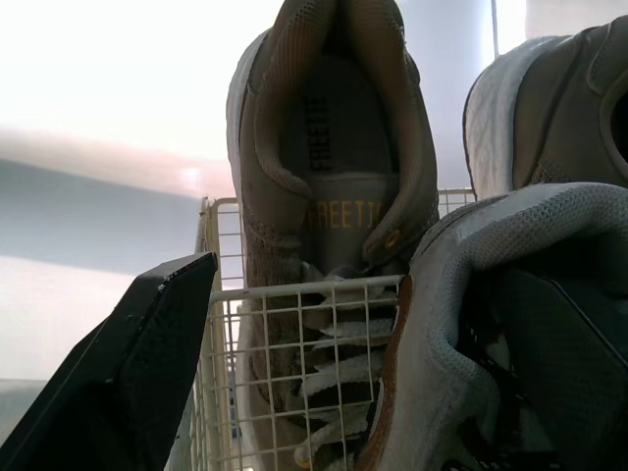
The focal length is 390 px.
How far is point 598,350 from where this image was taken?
0.062 meters

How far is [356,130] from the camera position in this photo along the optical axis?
0.155m

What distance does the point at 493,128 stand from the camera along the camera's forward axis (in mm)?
224

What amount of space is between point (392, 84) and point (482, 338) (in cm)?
10.1

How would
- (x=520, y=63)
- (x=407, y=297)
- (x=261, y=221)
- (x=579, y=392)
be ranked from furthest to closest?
(x=520, y=63) → (x=261, y=221) → (x=407, y=297) → (x=579, y=392)

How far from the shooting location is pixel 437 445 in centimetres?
8.7

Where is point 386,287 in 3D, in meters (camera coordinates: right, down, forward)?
(0.028, 0.021, 0.153)

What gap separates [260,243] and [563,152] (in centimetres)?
14.6

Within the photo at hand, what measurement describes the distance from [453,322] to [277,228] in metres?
0.079

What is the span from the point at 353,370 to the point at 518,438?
0.255ft

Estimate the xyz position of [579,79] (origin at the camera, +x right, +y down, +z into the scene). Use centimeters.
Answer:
(12.4, -7.3, 17.9)

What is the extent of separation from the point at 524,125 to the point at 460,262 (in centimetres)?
15.0

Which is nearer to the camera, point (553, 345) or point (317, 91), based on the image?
point (553, 345)

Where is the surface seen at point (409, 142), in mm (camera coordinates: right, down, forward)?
(37, -37, 152)

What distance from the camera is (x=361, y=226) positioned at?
0.153 meters

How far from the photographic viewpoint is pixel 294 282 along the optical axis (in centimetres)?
15.4

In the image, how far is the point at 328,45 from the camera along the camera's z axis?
148 mm

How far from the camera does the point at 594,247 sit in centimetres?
8.5

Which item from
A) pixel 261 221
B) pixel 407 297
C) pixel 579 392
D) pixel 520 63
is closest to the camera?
pixel 579 392

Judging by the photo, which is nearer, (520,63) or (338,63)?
(338,63)

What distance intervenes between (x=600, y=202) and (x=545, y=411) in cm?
4.5

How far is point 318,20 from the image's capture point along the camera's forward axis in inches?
5.21

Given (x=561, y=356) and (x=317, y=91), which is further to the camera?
(x=317, y=91)
